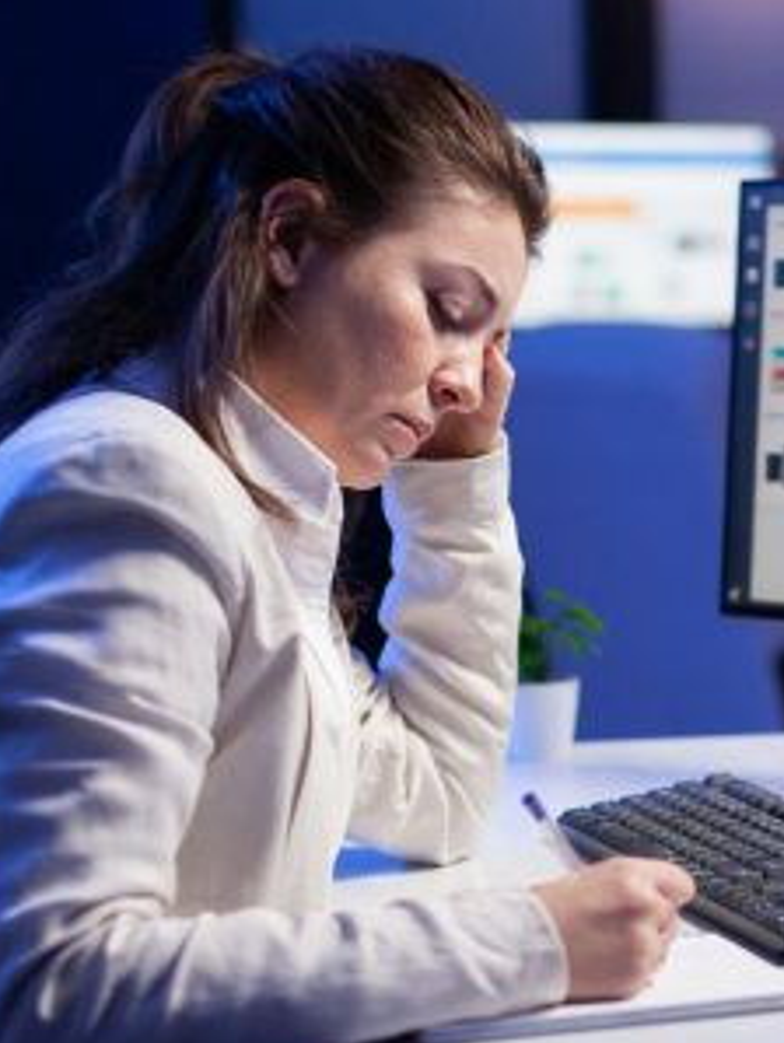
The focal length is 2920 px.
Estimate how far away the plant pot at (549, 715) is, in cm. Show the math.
Edge pixels: (546, 680), (546, 764)
True span: about 6.3 cm
Apparent span = 764 - 680 = 84 px
Depth = focal length * true span / apparent span = 2920 * 6.3 / 84 = 219.0 cm
